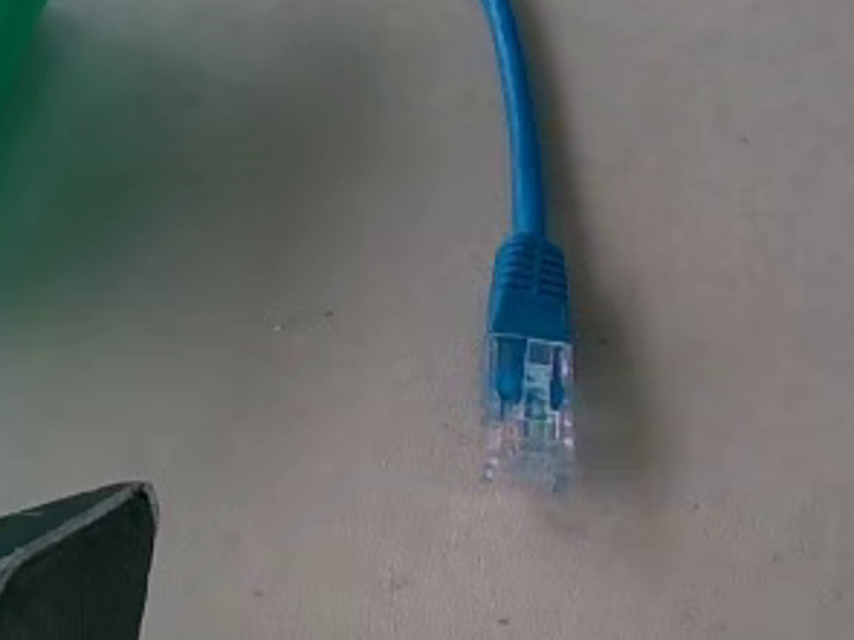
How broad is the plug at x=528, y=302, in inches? 0.5 in
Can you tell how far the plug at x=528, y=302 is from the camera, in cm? 16.4 cm
